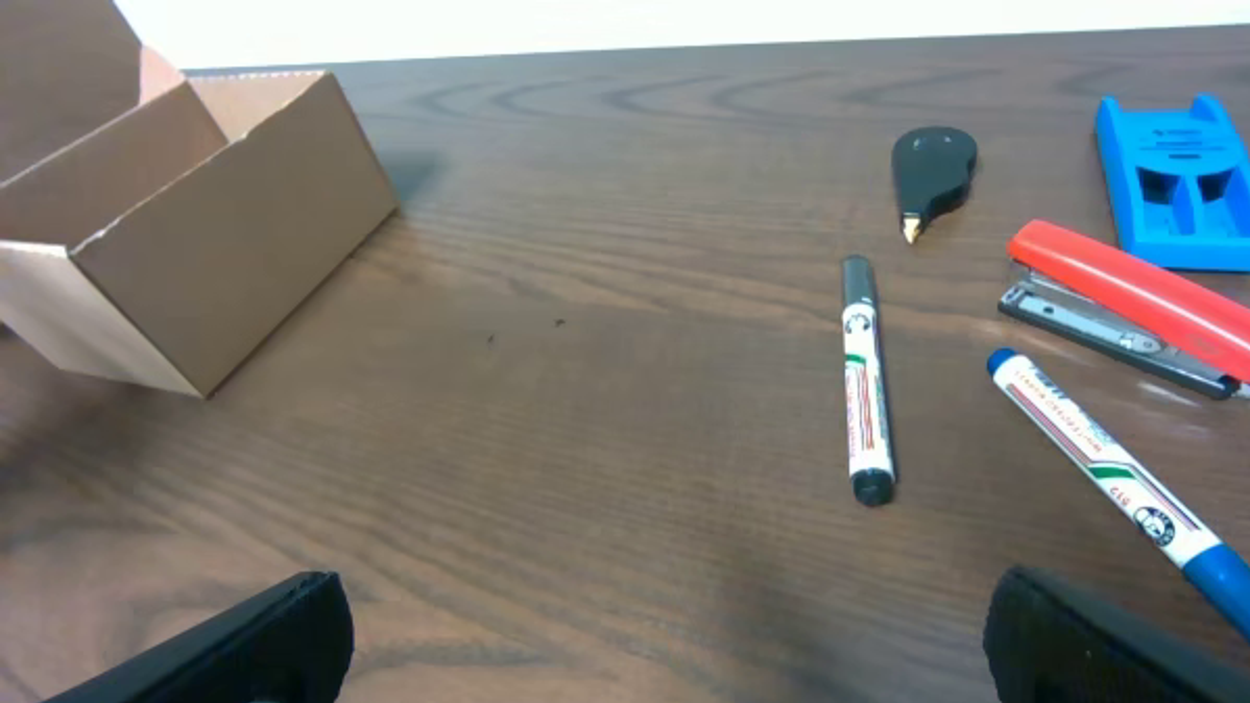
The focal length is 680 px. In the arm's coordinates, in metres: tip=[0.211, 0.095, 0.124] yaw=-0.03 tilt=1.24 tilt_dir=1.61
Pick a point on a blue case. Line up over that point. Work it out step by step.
Blue case: pixel (1190, 201)
Where the gripper would land: below the image
Error right in the image: about 0.221 m
Error up in the image: about 0.232 m
Image right, in the arm's axes = (cos(yaw), sin(yaw)) = (cos(-0.03), sin(-0.03)) = (1.000, -0.030)
Image up, in the arm's axes = (-sin(yaw), cos(yaw)) = (0.030, 1.000)
Move = error right * image right + error up * image up = 0.221 * (1.000, -0.030) + 0.232 * (0.030, 1.000) = (0.228, 0.225) m
New position = tip + move = (0.211, 0.095) + (0.228, 0.225) = (0.439, 0.320) m
Distance to move = sqrt(0.228^2 + 0.225^2) = 0.320 m
Lined up already (within 0.02 m)? 0.320 >= 0.02, so no
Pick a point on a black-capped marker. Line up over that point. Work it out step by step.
Black-capped marker: pixel (864, 386)
Where the gripper would land: below the image
Error right in the image: about 0.060 m
Error up in the image: about 0.150 m
Image right, in the arm's axes = (cos(yaw), sin(yaw)) = (cos(-0.03), sin(-0.03)) = (1.000, -0.030)
Image up, in the arm's axes = (-sin(yaw), cos(yaw)) = (0.030, 1.000)
Move = error right * image right + error up * image up = 0.060 * (1.000, -0.030) + 0.150 * (0.030, 1.000) = (0.065, 0.148) m
New position = tip + move = (0.211, 0.095) + (0.065, 0.148) = (0.276, 0.243) m
Distance to move = sqrt(0.065^2 + 0.148^2) = 0.162 m
Lined up already (within 0.02 m)? 0.162 >= 0.02, so no
